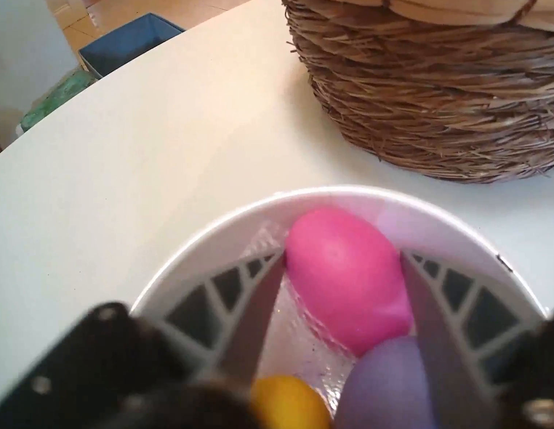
<question>Tell me the distance from the camera to point (199,227).</question>
<answer>196 mm</answer>
<question>Tell which is farther away: point (186,352) or point (125,233).</question>
<answer>Point (125,233)</answer>
<question>Where along the depth axis is point (501,141), counting from the camera?</question>
<answer>138 mm</answer>
<question>Camera distance of point (544,326)?</question>
<answer>70 mm</answer>
<question>how far point (98,16) from point (24,201)</question>
<answer>2524 mm</answer>
<question>Would you say point (24,201) is behind point (98,16), depth-wise, from the camera's view? Answer yes or no.</question>
<answer>No</answer>
<question>Give an estimate of the distance between point (186,352) and point (125,233).</question>
<answer>138 mm</answer>
